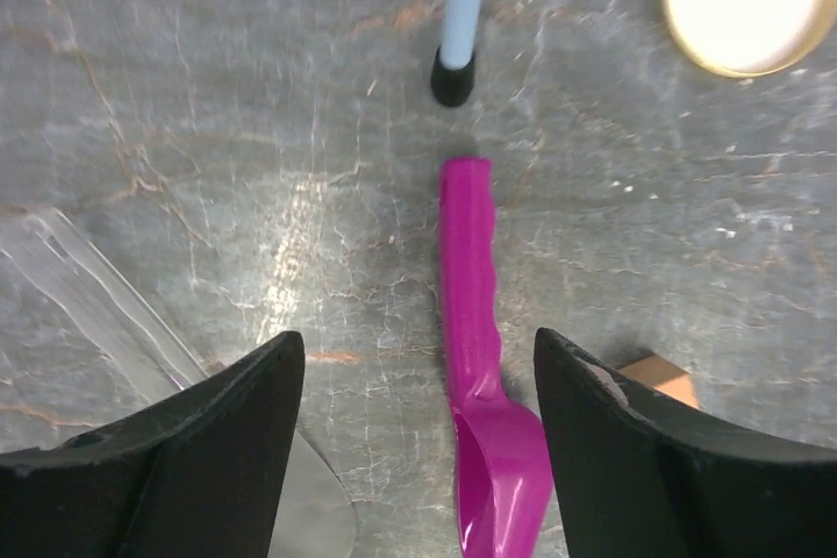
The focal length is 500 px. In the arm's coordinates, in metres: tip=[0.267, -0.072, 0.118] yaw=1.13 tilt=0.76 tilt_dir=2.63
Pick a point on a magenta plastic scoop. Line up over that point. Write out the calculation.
Magenta plastic scoop: at (469, 291)
Going straight down, the gripper lands at: (404, 291)
Error right in the image ≈ 0.028 m
Error up in the image ≈ 0.003 m
Image right, in the arm's axes = (cos(yaw), sin(yaw)) = (cos(1.13), sin(1.13)) = (0.427, 0.904)
Image up, in the arm's axes = (-sin(yaw), cos(yaw)) = (-0.904, 0.427)
Move = error right × image right + error up × image up = 0.028 × (0.427, 0.904) + 0.003 × (-0.904, 0.427) = (0.009, 0.027) m
New position = tip + move = (0.267, -0.072) + (0.009, 0.027) = (0.276, -0.045) m
Distance to move = √(0.009² + 0.027²) = 0.028 m
Already lined up (within 0.02 m)? 0.028 ≥ 0.02, so no
